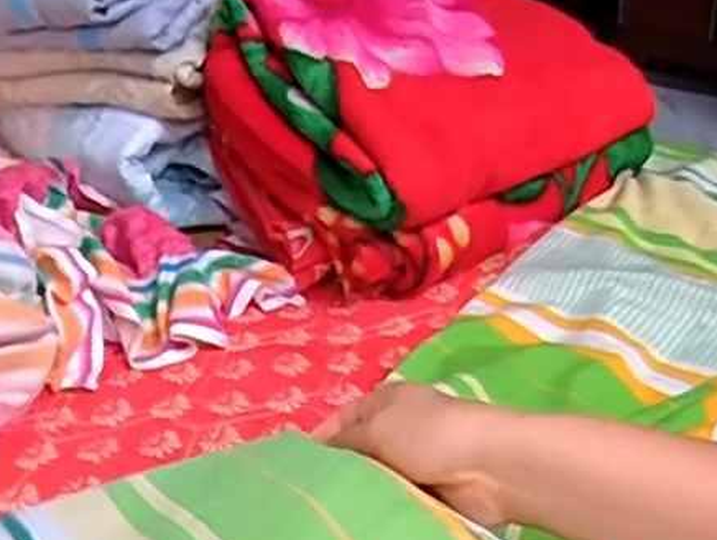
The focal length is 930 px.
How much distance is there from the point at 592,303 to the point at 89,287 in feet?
1.400

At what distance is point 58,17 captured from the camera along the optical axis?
2.858ft

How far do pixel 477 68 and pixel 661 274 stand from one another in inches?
10.80

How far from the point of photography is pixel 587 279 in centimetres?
78.9

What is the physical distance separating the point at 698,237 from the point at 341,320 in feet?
1.166

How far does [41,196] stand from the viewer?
769mm

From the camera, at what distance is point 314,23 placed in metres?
0.870

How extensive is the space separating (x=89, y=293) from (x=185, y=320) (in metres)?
0.083

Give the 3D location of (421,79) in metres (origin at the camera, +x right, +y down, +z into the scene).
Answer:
(0.058, -0.173, 0.837)

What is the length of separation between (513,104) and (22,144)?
1.906ft

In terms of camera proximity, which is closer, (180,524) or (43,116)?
(180,524)

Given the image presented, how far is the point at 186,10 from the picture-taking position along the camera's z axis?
2.976 ft

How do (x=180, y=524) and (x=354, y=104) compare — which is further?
(x=354, y=104)

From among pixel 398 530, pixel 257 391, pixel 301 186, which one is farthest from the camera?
pixel 301 186

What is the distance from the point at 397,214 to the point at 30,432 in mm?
336

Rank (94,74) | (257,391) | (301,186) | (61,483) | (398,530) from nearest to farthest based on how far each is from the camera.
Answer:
(398,530) → (61,483) → (257,391) → (301,186) → (94,74)

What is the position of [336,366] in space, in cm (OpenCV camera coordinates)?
(-1.8, 8.1, 78.0)

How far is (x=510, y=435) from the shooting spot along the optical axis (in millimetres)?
425

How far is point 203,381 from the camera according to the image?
0.768 m

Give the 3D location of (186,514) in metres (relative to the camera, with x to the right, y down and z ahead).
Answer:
(-0.075, 0.107, 0.410)

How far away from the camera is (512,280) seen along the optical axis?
80.9 cm

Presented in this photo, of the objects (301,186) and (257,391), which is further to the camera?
(301,186)

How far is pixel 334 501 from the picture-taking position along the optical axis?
0.410 m
